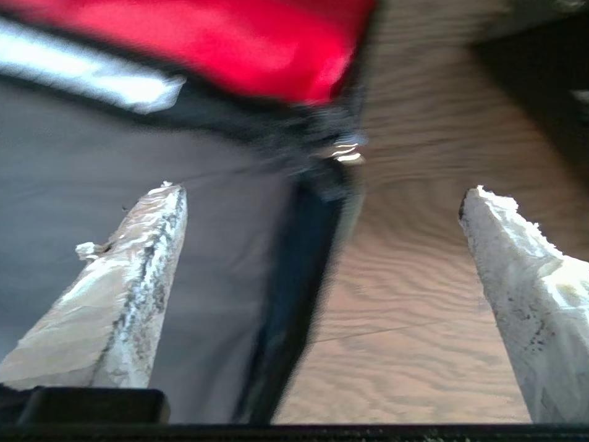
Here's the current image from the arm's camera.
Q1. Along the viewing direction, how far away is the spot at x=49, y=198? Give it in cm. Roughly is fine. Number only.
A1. 33

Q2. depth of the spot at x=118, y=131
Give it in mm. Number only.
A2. 305

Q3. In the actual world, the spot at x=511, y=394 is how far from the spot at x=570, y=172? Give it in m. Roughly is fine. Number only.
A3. 0.22

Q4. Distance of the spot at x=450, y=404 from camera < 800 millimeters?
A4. Yep

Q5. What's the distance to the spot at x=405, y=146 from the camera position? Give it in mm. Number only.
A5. 315

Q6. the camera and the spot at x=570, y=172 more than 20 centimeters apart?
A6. Yep

